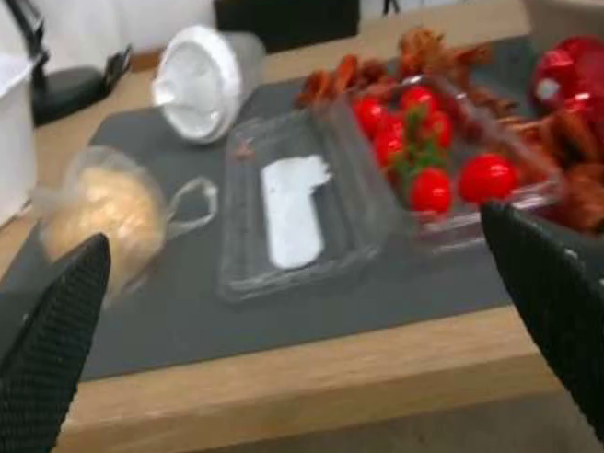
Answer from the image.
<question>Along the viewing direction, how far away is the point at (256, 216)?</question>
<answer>Approximately 34.1 cm.</answer>
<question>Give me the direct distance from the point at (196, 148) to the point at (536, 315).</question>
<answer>Roughly 40.0 cm in a straight line.</answer>
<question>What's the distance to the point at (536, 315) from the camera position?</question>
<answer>It's roughly 10.5 cm from the lens.</answer>
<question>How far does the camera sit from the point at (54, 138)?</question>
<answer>55.0 cm, roughly.</answer>
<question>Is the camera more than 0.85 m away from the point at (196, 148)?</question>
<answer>no</answer>
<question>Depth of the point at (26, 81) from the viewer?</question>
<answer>Estimated at 39.0 cm.</answer>
